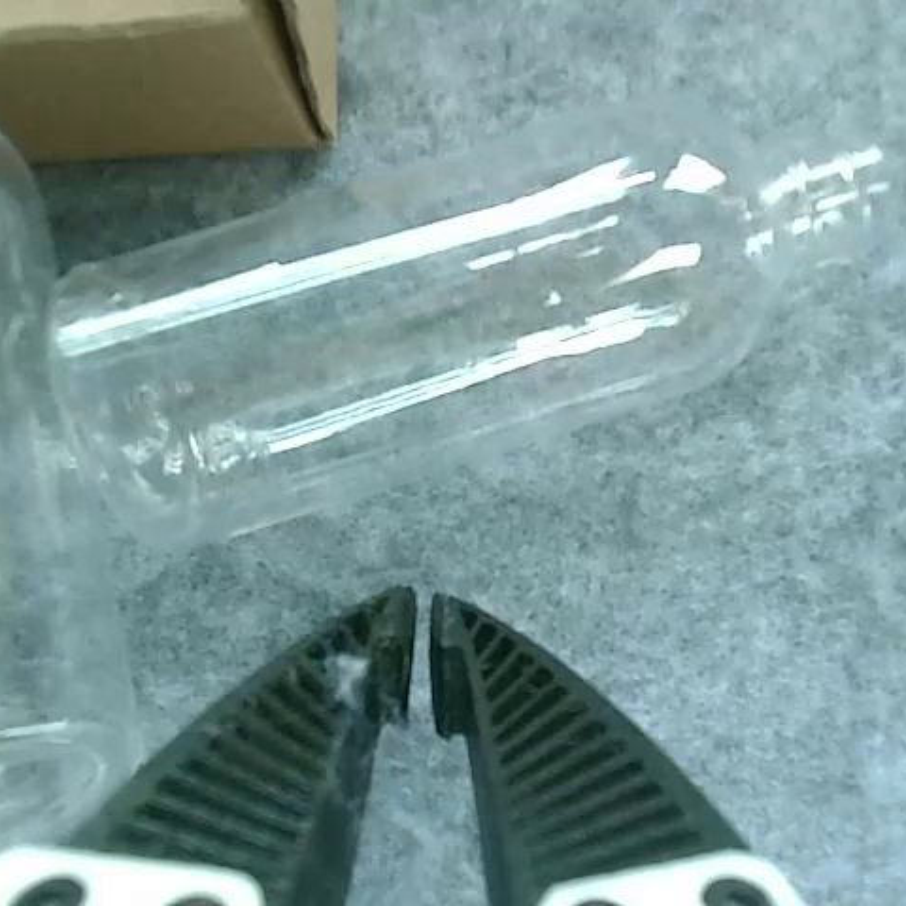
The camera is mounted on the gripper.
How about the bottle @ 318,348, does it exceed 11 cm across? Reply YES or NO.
NO
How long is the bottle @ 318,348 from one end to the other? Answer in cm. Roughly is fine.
about 14 cm
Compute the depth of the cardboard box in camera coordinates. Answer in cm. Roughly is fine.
about 12 cm
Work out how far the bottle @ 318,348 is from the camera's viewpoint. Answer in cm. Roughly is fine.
about 14 cm
